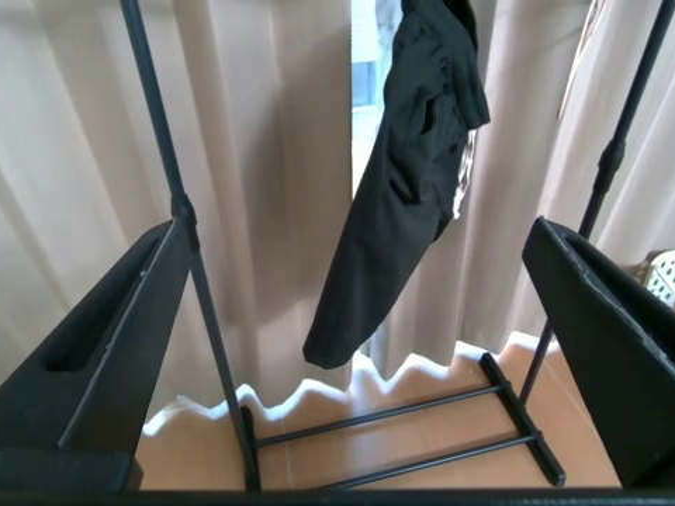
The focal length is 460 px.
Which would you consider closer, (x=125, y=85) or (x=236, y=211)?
(x=125, y=85)

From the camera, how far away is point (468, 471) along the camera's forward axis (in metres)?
1.204

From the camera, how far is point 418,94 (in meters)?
0.549

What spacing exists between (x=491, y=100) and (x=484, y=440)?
0.912 meters

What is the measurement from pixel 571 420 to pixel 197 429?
108.9 cm

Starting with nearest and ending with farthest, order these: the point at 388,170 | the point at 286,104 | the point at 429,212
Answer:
the point at 388,170
the point at 429,212
the point at 286,104

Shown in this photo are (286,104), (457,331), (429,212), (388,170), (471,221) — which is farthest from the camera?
(457,331)

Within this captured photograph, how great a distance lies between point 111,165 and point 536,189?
911mm

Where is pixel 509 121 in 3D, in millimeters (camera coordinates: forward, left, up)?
(994, -370, 283)

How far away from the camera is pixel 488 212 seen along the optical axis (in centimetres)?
116.1

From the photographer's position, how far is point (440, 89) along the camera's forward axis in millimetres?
574

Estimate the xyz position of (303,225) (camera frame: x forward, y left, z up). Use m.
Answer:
(1.056, 0.080, 0.063)

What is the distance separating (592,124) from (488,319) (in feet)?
2.008

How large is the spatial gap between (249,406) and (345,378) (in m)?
0.301

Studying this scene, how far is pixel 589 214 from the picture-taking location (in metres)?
0.882

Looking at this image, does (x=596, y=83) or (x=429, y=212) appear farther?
(x=596, y=83)

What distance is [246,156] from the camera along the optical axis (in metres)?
0.901

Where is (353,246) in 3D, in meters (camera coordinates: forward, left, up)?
(0.592, -0.020, 0.008)

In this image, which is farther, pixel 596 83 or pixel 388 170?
pixel 596 83

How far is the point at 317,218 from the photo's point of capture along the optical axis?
1043 millimetres

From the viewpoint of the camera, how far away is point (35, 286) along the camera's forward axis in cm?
101.2

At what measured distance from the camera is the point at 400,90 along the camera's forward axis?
0.527m

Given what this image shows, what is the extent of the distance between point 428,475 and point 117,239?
956 millimetres
